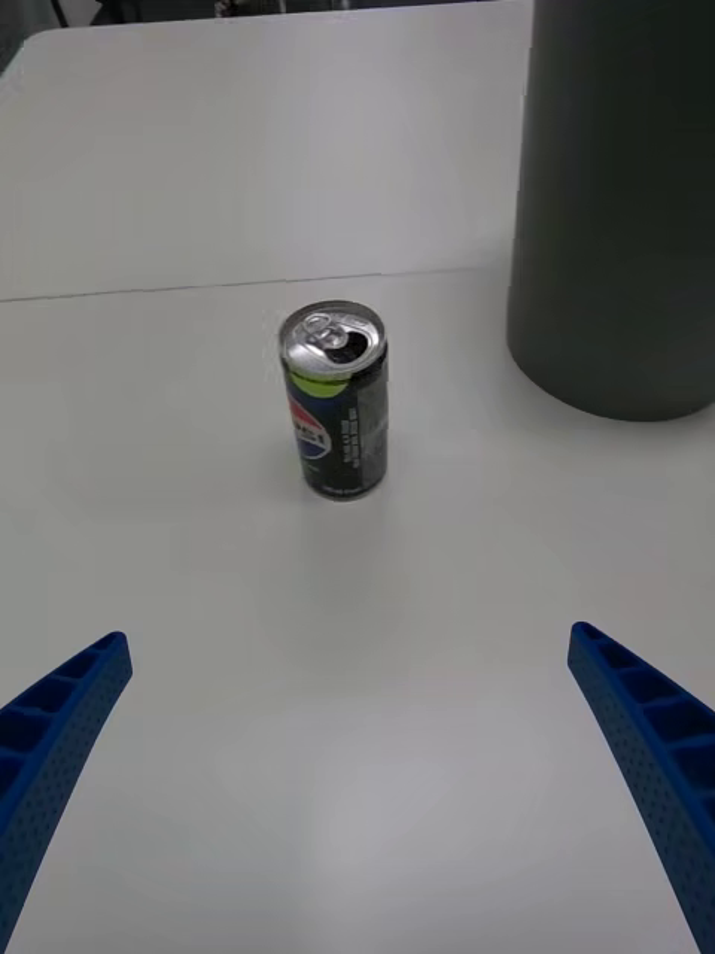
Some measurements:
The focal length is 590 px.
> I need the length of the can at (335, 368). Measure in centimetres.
Approximately 11.1 centimetres.
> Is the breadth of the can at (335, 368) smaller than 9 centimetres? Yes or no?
Yes.
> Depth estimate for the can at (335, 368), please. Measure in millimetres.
The depth is 267 millimetres.
